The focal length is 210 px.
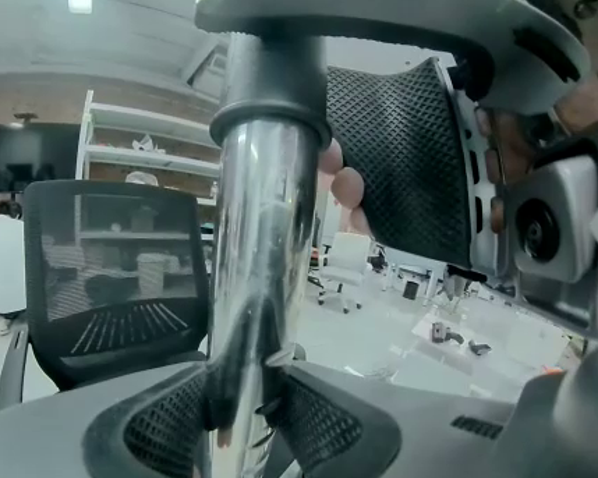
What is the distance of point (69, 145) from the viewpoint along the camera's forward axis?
125.7 cm

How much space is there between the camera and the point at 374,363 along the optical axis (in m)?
1.557

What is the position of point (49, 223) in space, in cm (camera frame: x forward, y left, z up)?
(27.6, 55.9, 5.4)

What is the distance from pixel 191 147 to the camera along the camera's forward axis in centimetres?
267.4

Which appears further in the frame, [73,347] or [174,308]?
[174,308]

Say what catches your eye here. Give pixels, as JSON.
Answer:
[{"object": "shiny chrome wand", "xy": [254, 312]}]

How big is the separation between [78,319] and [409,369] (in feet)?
5.871

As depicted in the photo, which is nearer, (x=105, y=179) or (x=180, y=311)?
(x=180, y=311)

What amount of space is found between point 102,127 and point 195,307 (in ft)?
9.269

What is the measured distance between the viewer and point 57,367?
0.228 metres

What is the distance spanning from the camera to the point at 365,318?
2428mm

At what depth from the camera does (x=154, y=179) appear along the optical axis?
190.5 centimetres

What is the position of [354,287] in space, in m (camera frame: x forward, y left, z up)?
(3.624, -0.961, -0.808)

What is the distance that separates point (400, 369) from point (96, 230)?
1.825m

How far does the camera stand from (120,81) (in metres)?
1.787

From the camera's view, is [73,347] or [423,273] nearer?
[73,347]

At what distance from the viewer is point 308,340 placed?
1.691 meters

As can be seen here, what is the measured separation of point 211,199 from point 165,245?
205.8 centimetres
